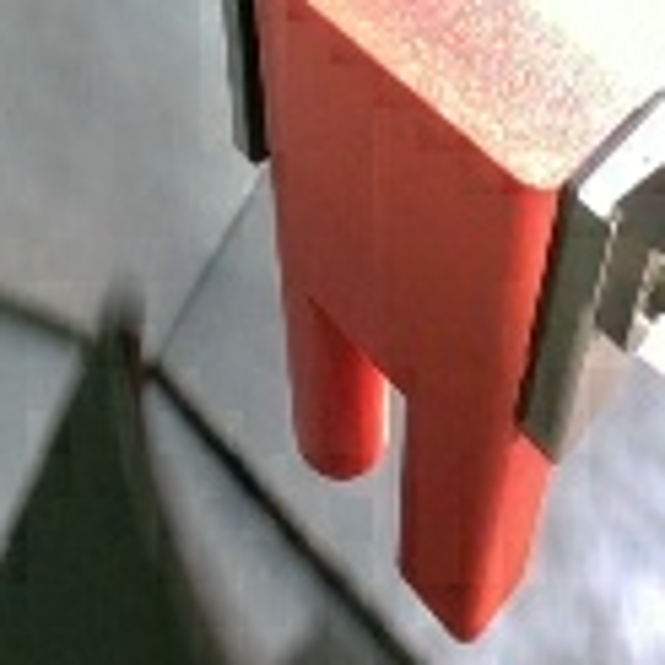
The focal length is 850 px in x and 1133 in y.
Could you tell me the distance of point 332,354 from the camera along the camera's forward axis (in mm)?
175

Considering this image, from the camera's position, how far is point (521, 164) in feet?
0.356

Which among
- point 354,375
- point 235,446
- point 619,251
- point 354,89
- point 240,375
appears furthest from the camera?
point 240,375

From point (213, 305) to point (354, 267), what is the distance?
0.319m

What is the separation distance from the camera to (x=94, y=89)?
422mm

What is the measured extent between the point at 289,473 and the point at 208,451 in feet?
0.144

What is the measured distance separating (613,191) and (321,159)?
5.2cm

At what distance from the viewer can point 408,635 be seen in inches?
13.17

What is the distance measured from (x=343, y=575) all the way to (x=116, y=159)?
0.195 meters

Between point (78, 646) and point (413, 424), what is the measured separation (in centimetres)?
6.6

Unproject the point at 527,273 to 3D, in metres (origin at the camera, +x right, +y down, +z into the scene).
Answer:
(0.026, -0.006, 0.115)

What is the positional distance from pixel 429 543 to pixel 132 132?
0.316m

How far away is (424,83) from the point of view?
0.117 m

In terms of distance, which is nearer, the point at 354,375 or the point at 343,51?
the point at 343,51

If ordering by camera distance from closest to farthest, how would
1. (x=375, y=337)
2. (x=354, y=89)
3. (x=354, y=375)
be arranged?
(x=354, y=89) → (x=375, y=337) → (x=354, y=375)

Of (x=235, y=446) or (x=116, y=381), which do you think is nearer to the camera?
(x=116, y=381)

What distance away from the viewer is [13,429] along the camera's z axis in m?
0.283

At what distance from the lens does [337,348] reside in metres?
0.174

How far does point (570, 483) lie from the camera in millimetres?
386

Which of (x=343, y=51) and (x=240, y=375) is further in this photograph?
(x=240, y=375)

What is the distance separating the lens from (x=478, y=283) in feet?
0.401

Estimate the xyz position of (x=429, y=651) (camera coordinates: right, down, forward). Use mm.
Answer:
(39, 95, 330)

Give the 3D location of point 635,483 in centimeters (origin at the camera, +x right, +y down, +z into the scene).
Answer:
(14.1, 5.3, 38.7)
